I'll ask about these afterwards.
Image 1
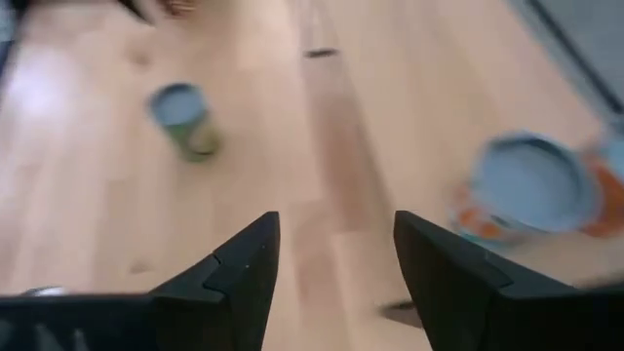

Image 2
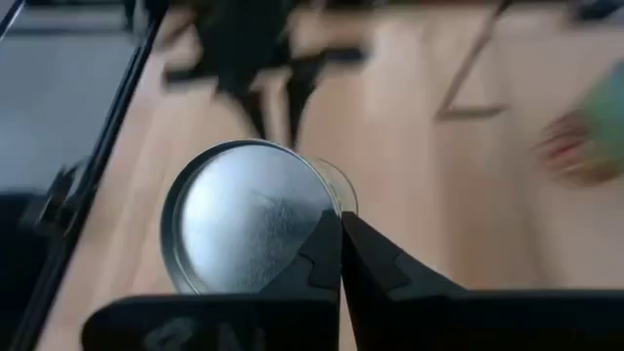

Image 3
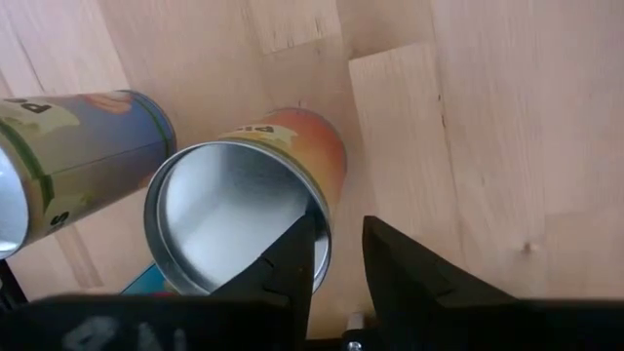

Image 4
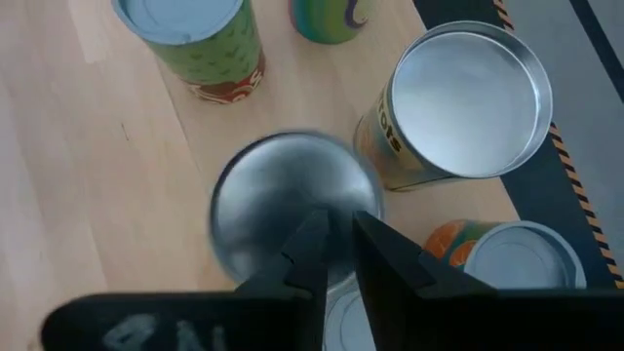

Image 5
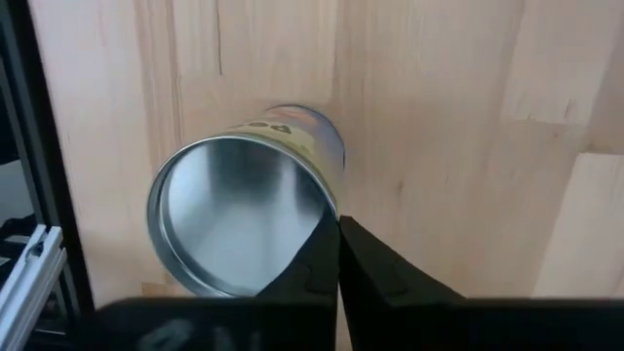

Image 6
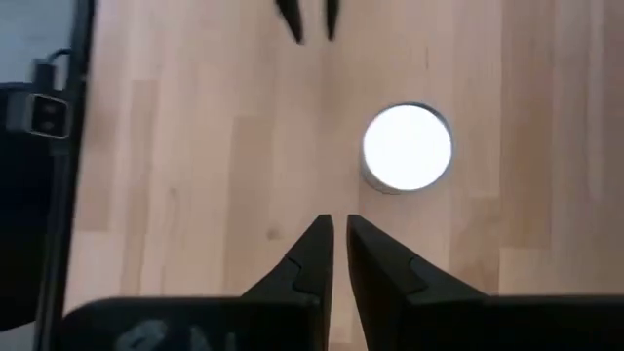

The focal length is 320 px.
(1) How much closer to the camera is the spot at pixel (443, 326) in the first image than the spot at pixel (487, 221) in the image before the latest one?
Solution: 11.9 centimetres
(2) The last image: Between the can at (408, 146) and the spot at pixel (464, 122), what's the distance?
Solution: about 12.8 centimetres
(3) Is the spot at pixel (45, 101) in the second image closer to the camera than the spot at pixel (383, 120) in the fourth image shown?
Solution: nope
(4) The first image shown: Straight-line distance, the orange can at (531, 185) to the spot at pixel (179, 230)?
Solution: about 35.6 centimetres
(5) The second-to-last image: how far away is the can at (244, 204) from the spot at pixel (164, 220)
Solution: about 3.1 centimetres
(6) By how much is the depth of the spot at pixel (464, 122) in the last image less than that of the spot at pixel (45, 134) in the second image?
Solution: 17.2 centimetres
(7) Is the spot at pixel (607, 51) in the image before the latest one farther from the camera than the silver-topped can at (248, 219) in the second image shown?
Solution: yep
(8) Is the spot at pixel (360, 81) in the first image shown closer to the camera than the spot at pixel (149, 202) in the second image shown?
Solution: yep
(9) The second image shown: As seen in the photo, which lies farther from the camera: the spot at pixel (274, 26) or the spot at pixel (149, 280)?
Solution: the spot at pixel (149, 280)
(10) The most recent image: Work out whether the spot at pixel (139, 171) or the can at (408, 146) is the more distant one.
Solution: the spot at pixel (139, 171)
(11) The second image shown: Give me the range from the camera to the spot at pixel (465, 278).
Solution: about 35.9 centimetres
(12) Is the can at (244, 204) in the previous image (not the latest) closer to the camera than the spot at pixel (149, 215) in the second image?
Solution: yep
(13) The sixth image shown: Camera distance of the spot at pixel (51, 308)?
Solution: about 36.2 centimetres
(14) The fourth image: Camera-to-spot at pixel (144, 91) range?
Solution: about 37.4 centimetres
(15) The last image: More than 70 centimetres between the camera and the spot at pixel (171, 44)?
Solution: nope
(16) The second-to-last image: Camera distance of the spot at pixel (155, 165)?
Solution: about 21.2 centimetres
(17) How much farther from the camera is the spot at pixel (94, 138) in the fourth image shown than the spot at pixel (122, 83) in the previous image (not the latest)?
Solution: 16.8 centimetres
